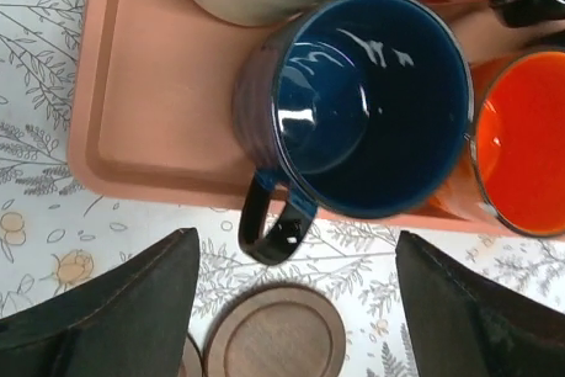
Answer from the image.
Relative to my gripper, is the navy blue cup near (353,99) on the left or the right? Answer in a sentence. Aligning the TCP with the navy blue cup near (353,99) requires a shift to the right.
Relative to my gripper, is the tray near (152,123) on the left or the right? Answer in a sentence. Aligning the TCP with the tray near (152,123) requires a shift to the left.
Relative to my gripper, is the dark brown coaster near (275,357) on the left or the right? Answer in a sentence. Aligning the TCP with the dark brown coaster near (275,357) requires a shift to the left.
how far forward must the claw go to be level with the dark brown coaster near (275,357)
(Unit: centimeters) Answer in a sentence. The approach depth from the fingertips to the dark brown coaster near (275,357) is about 2.5 cm.
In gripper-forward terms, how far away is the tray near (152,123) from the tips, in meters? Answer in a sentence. To be level with the tray near (152,123), the gripper must still advance 0.098 m.
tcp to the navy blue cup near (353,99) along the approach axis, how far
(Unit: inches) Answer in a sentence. Measured along the approach axis, the fingertips are short of the navy blue cup near (353,99) by 4.3 in.
